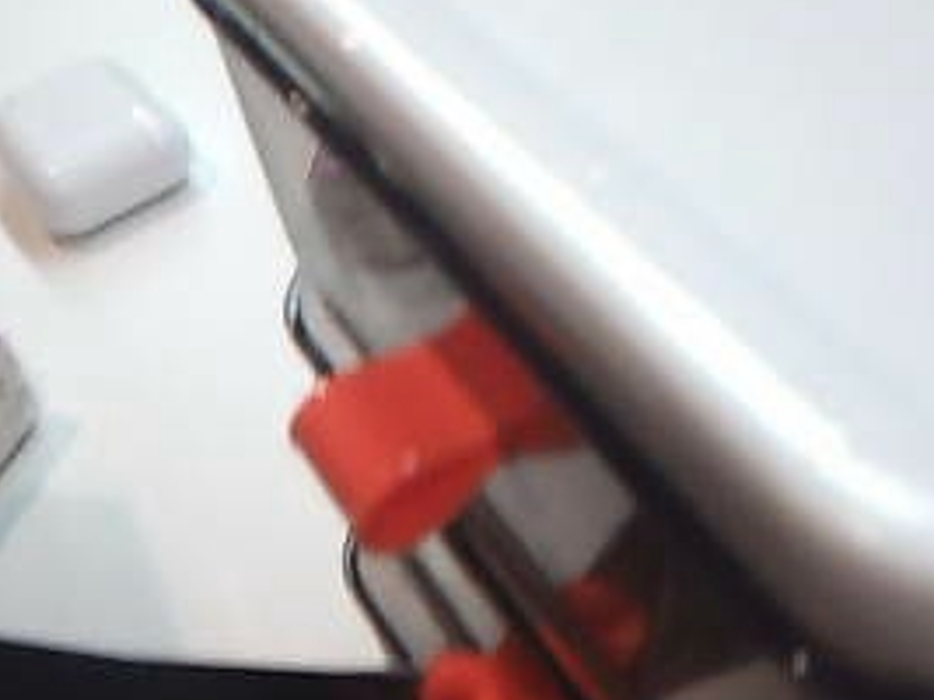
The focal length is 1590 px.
Which of the image's two halves, right or left, should you print if you want the white pebble-like case @ column 82, row 148 out of the print?
right
Which side edge, left or right, would the white pebble-like case @ column 82, row 148 leave the frame through if it took the shortest horizontal path out?
left
